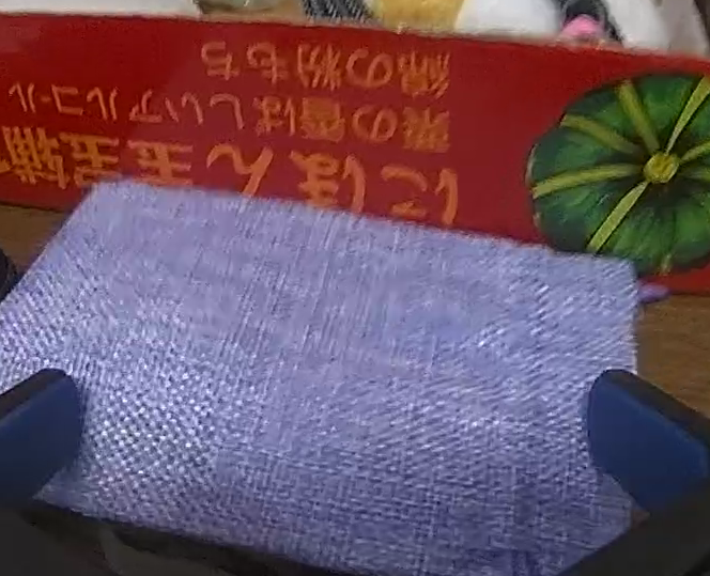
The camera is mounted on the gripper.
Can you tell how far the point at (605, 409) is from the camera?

From the viewpoint of this photo, the point at (605, 409) is 125 mm away.

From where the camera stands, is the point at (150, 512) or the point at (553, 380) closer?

Between the point at (150, 512) and the point at (553, 380), the one that comes first in depth is the point at (150, 512).

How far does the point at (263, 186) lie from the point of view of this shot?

Measured from the camera, the point at (263, 186) is 206 mm away.

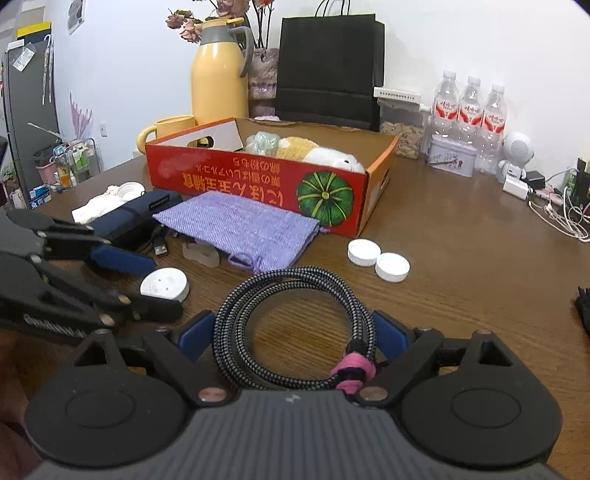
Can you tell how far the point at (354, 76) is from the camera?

From the viewpoint of this photo, the point at (354, 76) is 521 mm away.

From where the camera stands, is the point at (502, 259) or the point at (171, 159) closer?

Between the point at (502, 259) and the point at (171, 159), the one that comes first in depth is the point at (502, 259).

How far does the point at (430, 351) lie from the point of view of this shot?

Measured from the camera, the point at (430, 351) is 73 mm away.

